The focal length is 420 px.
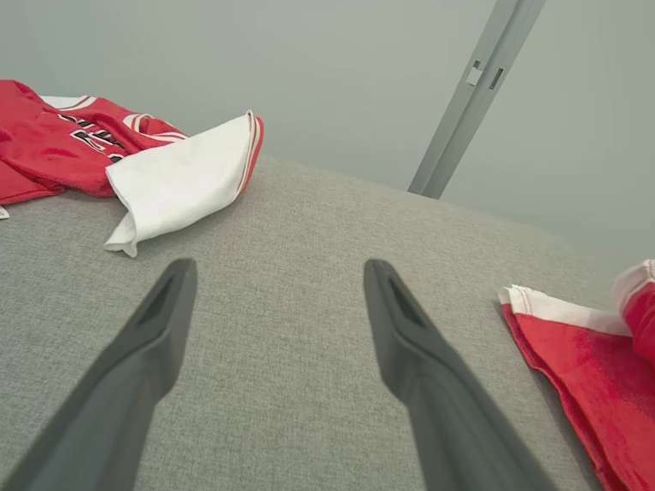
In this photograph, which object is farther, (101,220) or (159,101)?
(159,101)

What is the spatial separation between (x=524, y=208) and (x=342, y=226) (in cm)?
58.8

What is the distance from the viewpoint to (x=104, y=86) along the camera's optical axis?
0.622m

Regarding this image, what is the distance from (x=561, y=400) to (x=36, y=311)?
307 millimetres

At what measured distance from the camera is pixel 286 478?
177mm

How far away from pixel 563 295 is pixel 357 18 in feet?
1.545

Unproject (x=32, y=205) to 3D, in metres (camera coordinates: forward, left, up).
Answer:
(0.251, 0.195, 0.027)

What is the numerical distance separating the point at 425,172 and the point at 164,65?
1.539ft

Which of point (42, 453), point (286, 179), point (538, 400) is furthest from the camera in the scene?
point (286, 179)

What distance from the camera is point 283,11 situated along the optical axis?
601 mm

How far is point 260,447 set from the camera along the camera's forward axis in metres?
0.182

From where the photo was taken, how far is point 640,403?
283 millimetres

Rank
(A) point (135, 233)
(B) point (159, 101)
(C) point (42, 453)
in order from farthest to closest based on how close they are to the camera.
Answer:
(B) point (159, 101) → (A) point (135, 233) → (C) point (42, 453)

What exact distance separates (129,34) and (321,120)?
324mm

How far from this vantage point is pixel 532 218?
0.836m

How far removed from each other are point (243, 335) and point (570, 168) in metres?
0.759

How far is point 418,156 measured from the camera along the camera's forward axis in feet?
2.441

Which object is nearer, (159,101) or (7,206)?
(7,206)

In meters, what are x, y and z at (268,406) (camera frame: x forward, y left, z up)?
(0.198, 0.028, -0.077)

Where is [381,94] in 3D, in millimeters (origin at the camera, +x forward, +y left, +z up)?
(682, -84, 241)

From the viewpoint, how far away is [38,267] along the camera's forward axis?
213 millimetres

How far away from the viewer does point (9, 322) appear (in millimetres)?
183

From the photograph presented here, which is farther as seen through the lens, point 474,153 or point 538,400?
point 474,153
